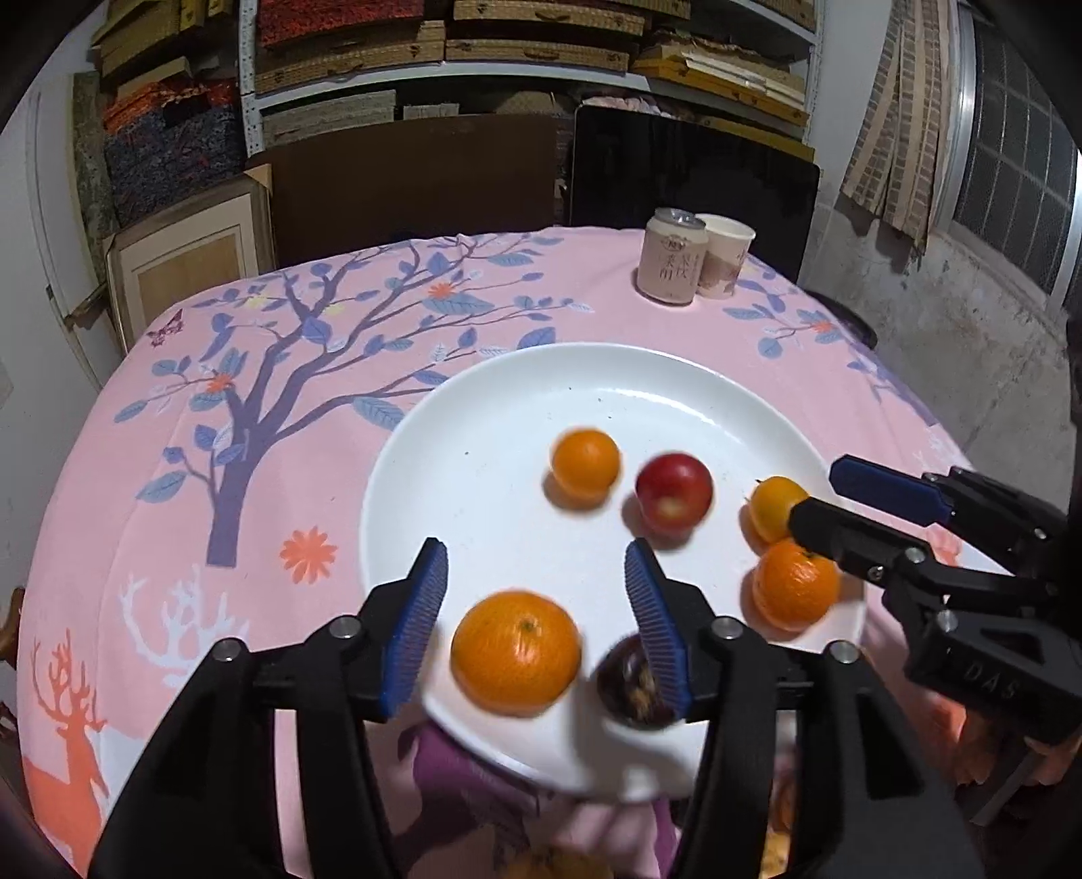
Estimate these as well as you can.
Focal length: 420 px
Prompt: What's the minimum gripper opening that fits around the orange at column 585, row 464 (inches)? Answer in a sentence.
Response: From the image, the width of the orange at column 585, row 464 is estimated at 1.4 in.

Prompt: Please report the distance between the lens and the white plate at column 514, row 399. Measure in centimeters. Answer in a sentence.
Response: In this image, the depth of the white plate at column 514, row 399 is roughly 25.5 cm.

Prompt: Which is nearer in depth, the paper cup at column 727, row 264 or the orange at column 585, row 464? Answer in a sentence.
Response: Comparing the paper cup at column 727, row 264 and the orange at column 585, row 464, the smaller distance from the camera belongs to the orange.

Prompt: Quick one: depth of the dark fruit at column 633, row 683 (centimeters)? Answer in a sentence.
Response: In camera coordinates, the dark fruit at column 633, row 683 has a depth of 13.4 cm.

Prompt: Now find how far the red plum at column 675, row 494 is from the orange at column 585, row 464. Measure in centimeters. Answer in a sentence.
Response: The actual distance between the orange at column 585, row 464 and the red plum at column 675, row 494 is close to 4.5 cm.

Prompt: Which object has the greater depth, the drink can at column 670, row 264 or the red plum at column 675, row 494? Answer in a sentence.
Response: Looking at the drink can at column 670, row 264 and the red plum at column 675, row 494, the one further back is the drink can.

